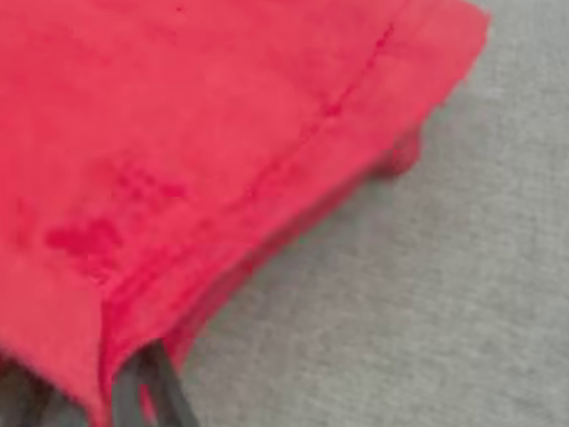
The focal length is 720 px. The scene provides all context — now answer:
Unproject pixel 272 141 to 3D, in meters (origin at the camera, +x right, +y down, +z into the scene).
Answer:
(-0.003, -0.012, 0.122)

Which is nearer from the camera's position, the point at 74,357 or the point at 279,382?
the point at 74,357

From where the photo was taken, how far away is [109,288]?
97mm

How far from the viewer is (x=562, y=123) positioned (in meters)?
0.19

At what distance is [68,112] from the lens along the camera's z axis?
113 millimetres

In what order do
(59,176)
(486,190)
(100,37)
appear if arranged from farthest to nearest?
(486,190) > (100,37) > (59,176)

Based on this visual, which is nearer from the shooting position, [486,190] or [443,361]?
[443,361]

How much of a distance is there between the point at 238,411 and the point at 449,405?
34mm

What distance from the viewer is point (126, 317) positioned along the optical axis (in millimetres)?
93

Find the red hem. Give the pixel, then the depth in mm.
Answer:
(100, 391), 83 mm

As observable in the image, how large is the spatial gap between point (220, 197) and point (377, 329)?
0.04m

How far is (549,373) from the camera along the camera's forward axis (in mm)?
130

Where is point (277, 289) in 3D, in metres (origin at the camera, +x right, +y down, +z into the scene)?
(-0.001, 0.014, 0.132)

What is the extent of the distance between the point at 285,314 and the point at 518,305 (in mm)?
43

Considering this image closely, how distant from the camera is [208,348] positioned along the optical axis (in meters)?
0.12

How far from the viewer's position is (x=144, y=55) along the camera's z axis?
12.6 cm

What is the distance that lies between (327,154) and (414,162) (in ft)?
0.14

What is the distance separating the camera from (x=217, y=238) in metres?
0.11
